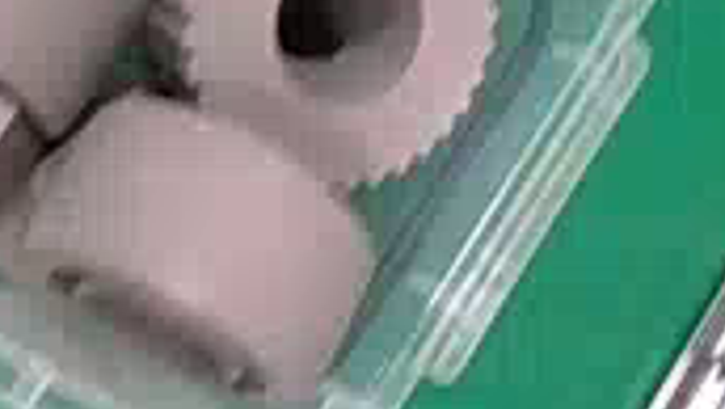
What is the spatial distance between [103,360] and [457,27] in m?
0.153

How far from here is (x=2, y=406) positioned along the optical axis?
21.4 centimetres

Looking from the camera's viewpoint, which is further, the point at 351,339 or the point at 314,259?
the point at 351,339

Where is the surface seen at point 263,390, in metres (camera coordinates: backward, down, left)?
(-0.278, 0.058, 0.031)

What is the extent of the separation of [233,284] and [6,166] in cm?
8.6

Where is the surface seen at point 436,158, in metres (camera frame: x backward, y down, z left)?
(-0.328, -0.016, -0.025)

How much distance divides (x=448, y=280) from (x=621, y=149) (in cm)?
27.6

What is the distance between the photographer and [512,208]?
29.9 centimetres

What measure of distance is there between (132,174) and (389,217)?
0.368ft

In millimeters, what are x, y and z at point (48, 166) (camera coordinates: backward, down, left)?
(-296, -12, 104)

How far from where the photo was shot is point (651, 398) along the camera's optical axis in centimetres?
57.9

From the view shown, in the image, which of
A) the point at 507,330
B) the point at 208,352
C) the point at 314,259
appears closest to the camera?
the point at 314,259

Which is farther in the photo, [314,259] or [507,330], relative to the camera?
[507,330]

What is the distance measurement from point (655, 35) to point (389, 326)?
0.315 meters

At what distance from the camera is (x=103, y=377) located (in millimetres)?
249

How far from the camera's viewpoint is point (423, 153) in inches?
12.31

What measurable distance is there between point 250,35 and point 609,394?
0.379 m

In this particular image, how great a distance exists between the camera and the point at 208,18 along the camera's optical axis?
0.263 metres

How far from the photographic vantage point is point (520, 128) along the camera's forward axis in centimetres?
30.7

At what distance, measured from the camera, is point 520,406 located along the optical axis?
0.518m

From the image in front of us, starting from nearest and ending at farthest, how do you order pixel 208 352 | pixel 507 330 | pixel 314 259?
1. pixel 314 259
2. pixel 208 352
3. pixel 507 330

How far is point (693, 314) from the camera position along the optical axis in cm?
58.7

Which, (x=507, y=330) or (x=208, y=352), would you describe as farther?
(x=507, y=330)
